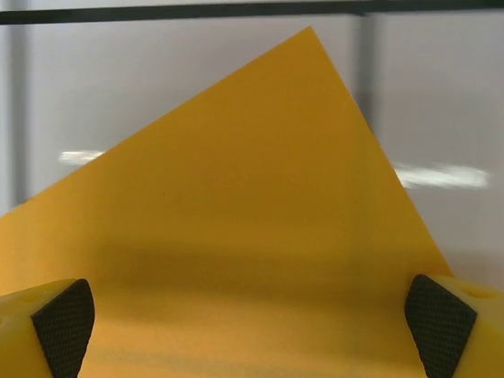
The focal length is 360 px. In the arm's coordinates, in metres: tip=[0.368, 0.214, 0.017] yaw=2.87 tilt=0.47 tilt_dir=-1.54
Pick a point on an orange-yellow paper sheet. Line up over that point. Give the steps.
Orange-yellow paper sheet: at (248, 239)
Going straight down, the gripper lands at: (254, 286)
Error right in the image ≈ -0.001 m
Error up in the image ≈ 0.013 m
Image right, in the arm's axes = (cos(yaw), sin(yaw)) = (cos(2.87), sin(2.87)) = (-0.963, 0.268)
Image up, in the arm's axes = (-sin(yaw), cos(yaw)) = (-0.268, -0.963)
Move = error right · image right + error up · image up = -0.001 · (-0.963, 0.268) + 0.013 · (-0.268, -0.963) = (-0.003, -0.013) m
Target = tip + move = (0.368, 0.214) + (-0.003, -0.013) = (0.365, 0.201) m
Distance to move = √((-0.003)² + (-0.013)²) = 0.013 m
Lined up to begin with (within 0.02 m)? 0.013 < 0.02, so yes
